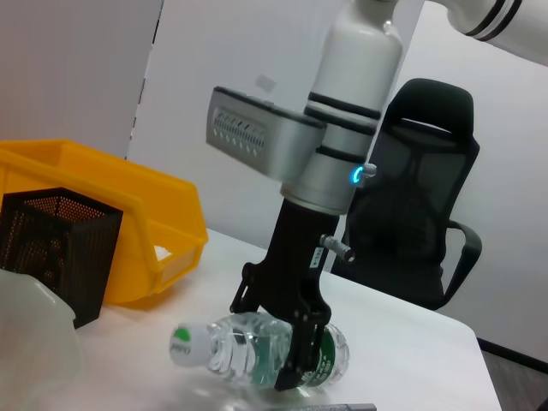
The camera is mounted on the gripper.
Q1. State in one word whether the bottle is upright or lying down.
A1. Lying

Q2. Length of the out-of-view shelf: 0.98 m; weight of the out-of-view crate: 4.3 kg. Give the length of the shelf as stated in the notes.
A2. The shelf is 0.98 m long.

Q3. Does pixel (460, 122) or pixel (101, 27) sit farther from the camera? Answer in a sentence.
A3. It's pixel (460, 122).

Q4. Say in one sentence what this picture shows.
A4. A robot arm with a black gripper is at a clear plastic item on a white table, with containers and a chair nearby.

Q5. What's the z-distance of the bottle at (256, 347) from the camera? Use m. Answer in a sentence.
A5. I'd say 0.40 metres.

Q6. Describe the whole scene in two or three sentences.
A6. A white and grey robot arm reaches down to a clear bottle with a green label on a white table. A yellow bin and a black mesh holder are on the left side of the table. A black office chair stands behind the table in front of a pale wall.

